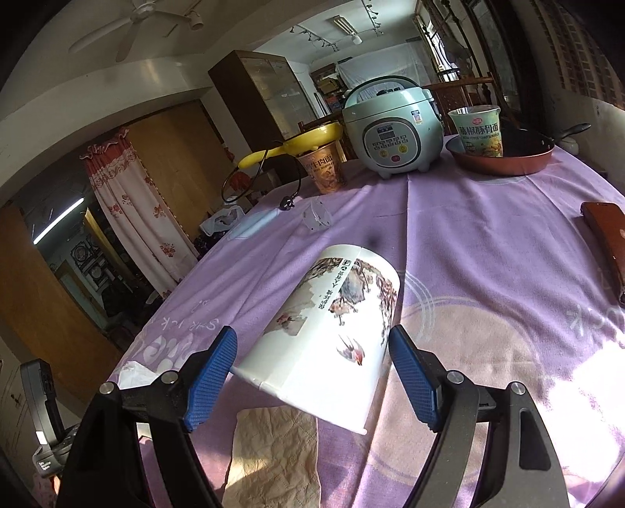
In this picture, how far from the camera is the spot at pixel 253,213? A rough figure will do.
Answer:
0.72m
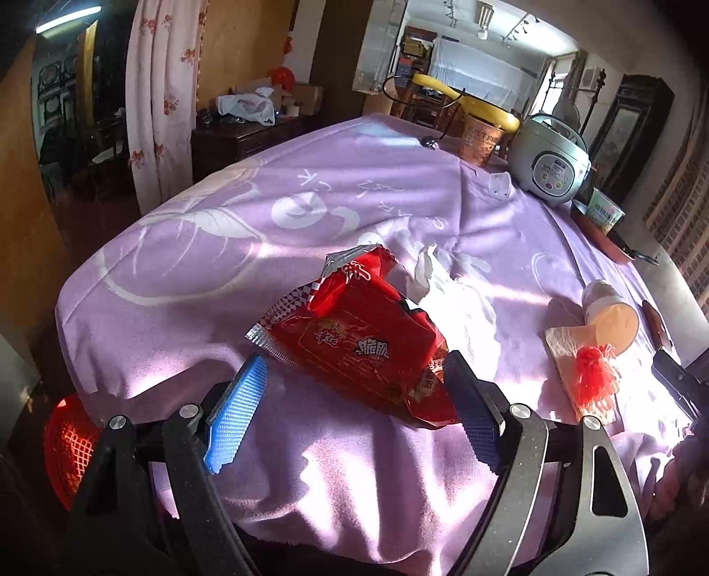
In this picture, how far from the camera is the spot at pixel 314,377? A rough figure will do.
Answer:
0.13m
